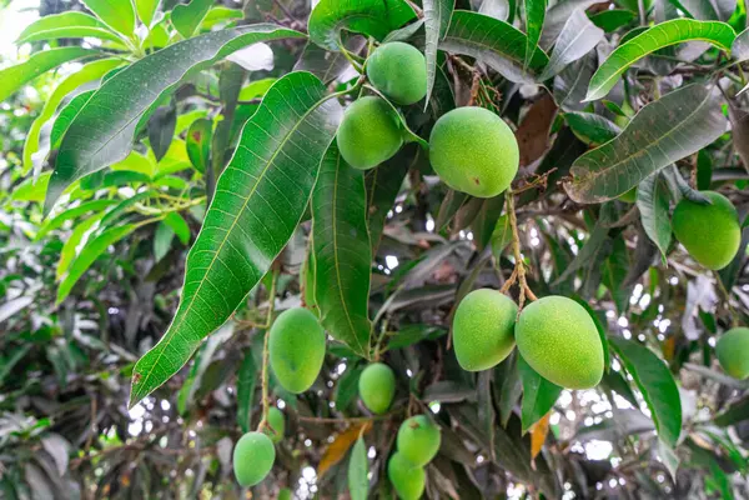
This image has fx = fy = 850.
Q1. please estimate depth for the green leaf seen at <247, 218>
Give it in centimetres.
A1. 54

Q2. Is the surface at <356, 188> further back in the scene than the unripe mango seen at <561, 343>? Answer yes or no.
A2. yes

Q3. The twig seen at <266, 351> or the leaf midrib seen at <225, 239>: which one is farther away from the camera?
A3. twig

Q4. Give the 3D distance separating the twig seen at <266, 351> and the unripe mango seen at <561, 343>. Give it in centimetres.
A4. 34

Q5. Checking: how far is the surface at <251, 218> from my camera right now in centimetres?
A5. 54

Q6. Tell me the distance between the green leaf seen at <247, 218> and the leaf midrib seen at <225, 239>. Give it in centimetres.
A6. 2

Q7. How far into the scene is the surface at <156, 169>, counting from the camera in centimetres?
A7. 98

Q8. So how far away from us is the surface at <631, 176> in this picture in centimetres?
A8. 61

